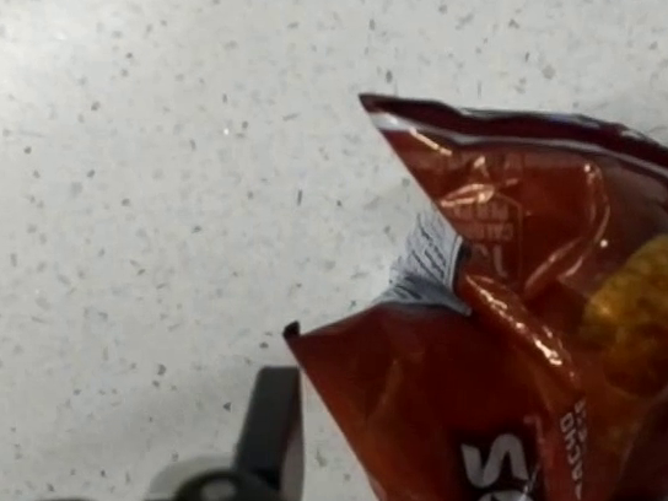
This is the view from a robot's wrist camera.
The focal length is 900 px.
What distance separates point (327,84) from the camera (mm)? Somewhere near 242 millimetres.
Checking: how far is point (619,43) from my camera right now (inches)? Somewhere near 9.1 inches.
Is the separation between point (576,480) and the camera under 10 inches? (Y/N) Y
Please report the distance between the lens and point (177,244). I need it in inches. It's 10.0 inches away.
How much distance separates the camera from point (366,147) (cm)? The depth is 24.3 centimetres.
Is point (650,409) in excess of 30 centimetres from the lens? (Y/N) N
